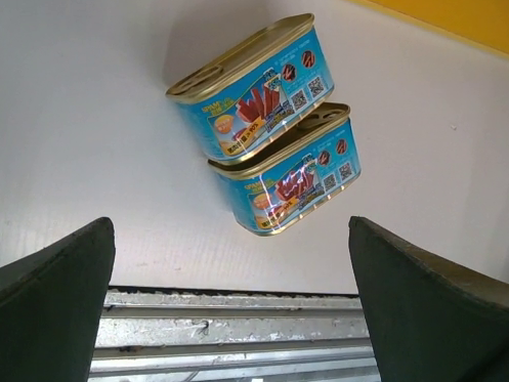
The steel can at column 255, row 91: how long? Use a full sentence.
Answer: End to end, the steel can at column 255, row 91 spans about 9.3 cm.
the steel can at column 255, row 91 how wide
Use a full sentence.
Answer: The real-world width of the steel can at column 255, row 91 is close to 6.3 cm.
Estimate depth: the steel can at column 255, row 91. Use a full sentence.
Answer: The estimated depth of the steel can at column 255, row 91 from the camera is 22.9 cm.
